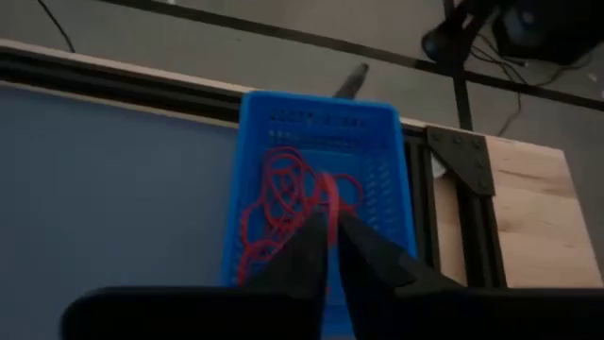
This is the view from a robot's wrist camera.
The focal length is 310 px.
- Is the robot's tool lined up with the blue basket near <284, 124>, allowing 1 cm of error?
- no
